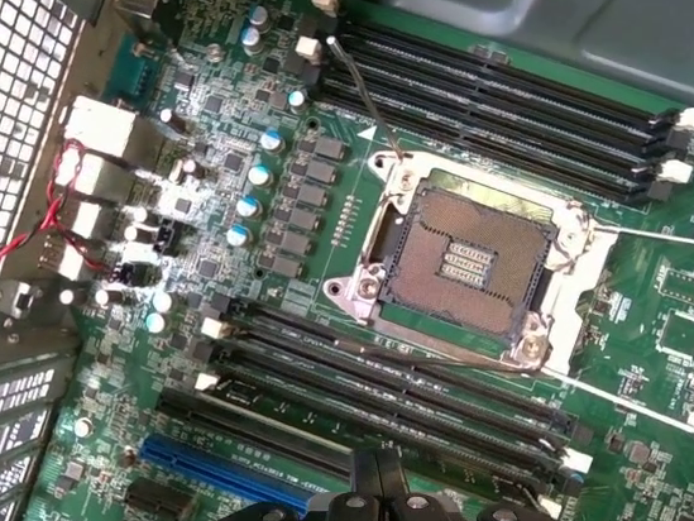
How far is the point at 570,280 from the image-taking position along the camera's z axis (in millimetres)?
198

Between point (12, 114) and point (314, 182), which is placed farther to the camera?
point (314, 182)

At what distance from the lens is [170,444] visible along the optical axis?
20.3 centimetres

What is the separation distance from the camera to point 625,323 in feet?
0.666

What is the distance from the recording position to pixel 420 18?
0.689ft

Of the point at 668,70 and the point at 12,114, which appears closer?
the point at 12,114

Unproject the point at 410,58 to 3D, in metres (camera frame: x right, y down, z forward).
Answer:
(0.026, -0.083, 0.207)

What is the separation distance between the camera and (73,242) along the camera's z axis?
7.80 inches

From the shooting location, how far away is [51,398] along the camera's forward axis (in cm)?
20.4

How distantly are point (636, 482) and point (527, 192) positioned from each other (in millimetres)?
126

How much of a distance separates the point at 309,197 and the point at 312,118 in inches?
1.40

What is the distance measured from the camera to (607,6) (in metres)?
0.171

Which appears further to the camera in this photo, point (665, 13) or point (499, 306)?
point (499, 306)

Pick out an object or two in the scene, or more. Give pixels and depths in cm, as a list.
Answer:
- white end clips (577,463): 18.5 cm
- empty processor socket (473,256): 20.6 cm

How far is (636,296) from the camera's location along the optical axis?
0.203 meters

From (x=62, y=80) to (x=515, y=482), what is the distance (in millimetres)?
232

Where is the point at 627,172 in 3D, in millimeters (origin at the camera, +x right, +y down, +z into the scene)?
(112, -35, 200)

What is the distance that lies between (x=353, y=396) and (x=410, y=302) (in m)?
0.045
